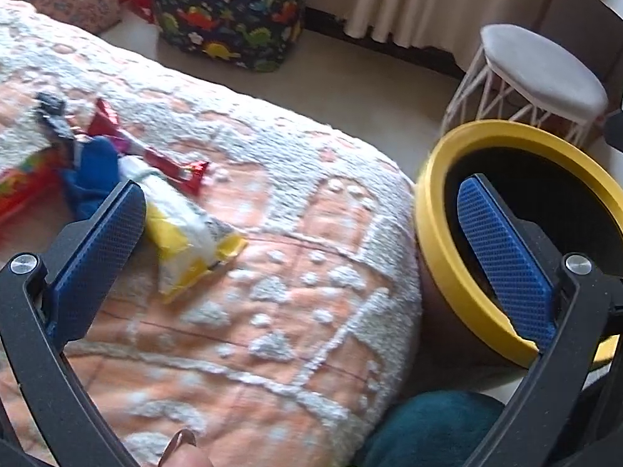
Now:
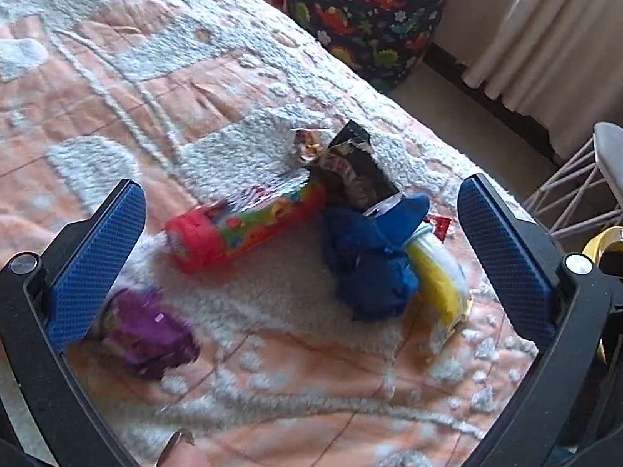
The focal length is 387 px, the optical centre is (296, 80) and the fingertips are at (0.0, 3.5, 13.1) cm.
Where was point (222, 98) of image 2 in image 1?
[1, 111]
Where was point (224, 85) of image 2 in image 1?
[4, 101]
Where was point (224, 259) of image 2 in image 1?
out of view
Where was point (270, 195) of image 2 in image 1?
[11, 172]
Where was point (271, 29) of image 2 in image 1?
[53, 44]
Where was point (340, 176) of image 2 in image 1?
[71, 144]
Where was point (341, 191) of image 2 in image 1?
[69, 157]
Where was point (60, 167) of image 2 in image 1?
out of view
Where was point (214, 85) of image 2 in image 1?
out of view
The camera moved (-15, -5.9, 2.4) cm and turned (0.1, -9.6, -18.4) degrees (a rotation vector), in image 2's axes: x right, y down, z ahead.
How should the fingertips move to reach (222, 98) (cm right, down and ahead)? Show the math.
In image 1: (1, 111)
Lens distortion: too large to triangulate
Depth ~ 27.4 cm
Right of the camera = (x - centre x) * depth / focal length = (222 - 296) * 27.4 / 387 = -5.2 cm
Down from the camera = (y - centre y) * depth / focal length = (98 - 80) * 27.4 / 387 = 1.3 cm
Offset = (right, down, depth) - fingertips = (-5.2, 1.3, 27.4) - (0.0, 3.5, 13.1) = (-5.2, -2.2, 14.3) cm
Is that point where the fingertips would close? no
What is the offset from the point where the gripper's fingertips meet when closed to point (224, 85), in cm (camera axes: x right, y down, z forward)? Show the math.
In image 1: (4, 101)
Lens distortion: too large to triangulate
Depth ~ 28.6 cm
Right of the camera = (x - centre x) * depth / focal length = (224 - 296) * 28.6 / 387 = -5.3 cm
Down from the camera = (y - centre y) * depth / focal length = (85 - 80) * 28.6 / 387 = 0.4 cm
Offset = (right, down, depth) - fingertips = (-5.3, 0.4, 28.6) - (0.0, 3.5, 13.1) = (-5.3, -3.1, 15.5) cm
Is that point where the fingertips would close? no
